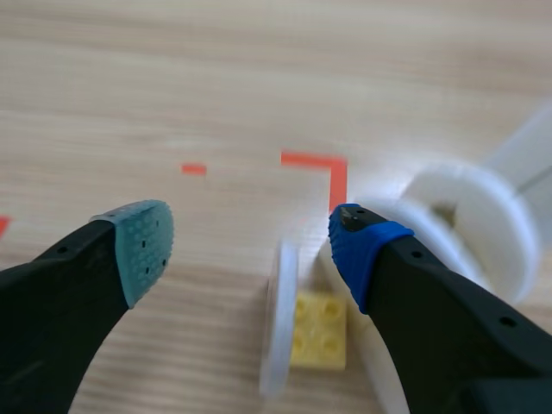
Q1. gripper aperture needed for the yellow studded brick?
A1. 2.6 centimeters

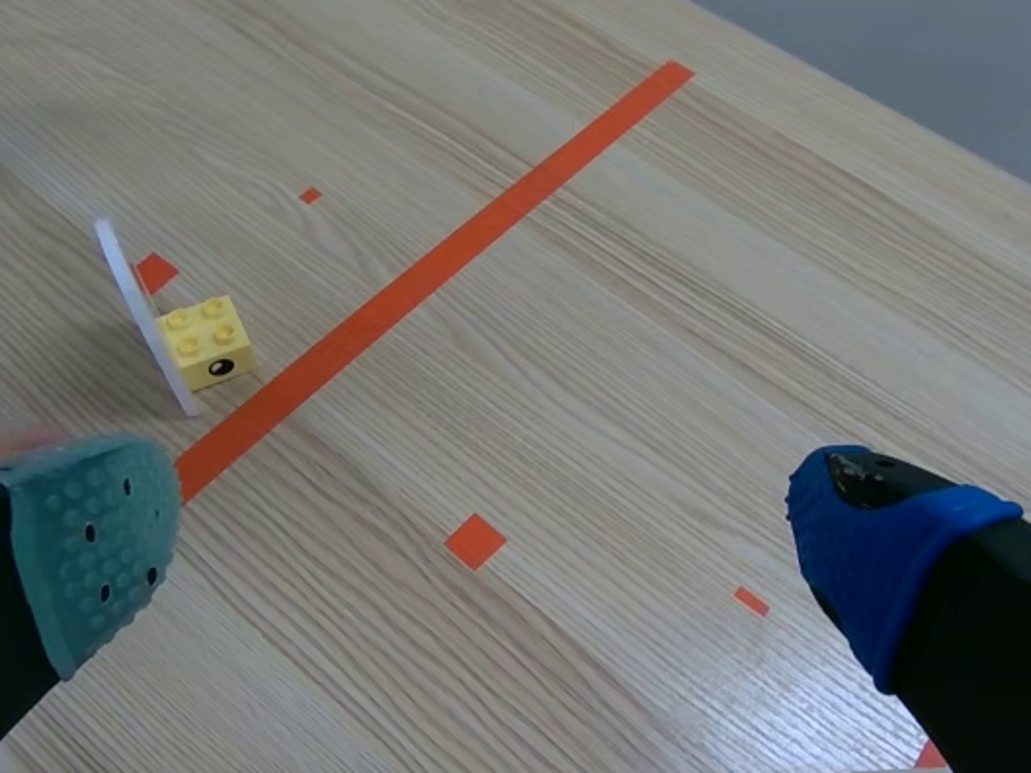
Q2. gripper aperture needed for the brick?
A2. 3.5 centimeters

